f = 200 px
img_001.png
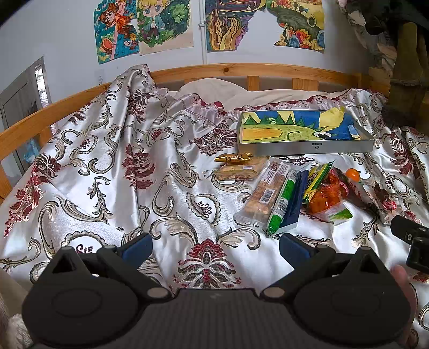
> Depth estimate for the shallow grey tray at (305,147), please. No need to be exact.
around 16 in
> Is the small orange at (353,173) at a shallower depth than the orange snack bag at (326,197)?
nope
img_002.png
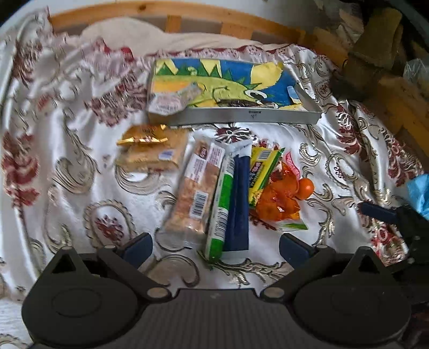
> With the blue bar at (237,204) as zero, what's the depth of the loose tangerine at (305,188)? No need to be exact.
around 2 in
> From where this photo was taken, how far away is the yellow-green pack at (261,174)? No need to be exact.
around 10 in
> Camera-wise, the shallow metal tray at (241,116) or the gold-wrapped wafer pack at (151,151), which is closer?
the gold-wrapped wafer pack
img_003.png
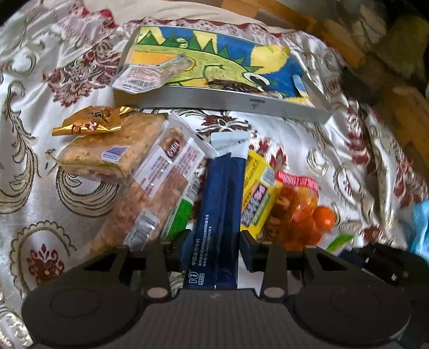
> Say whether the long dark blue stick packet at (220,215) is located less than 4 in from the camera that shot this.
nope
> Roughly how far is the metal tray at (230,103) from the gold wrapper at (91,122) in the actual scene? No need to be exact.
around 7 in
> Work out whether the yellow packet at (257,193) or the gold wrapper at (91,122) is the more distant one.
the yellow packet
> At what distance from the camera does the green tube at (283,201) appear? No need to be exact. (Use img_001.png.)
around 11 in
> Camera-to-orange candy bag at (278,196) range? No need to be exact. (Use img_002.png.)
around 9 in
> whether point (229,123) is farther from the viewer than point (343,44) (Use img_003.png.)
nope
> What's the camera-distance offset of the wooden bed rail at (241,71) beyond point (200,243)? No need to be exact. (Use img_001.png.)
around 18 in
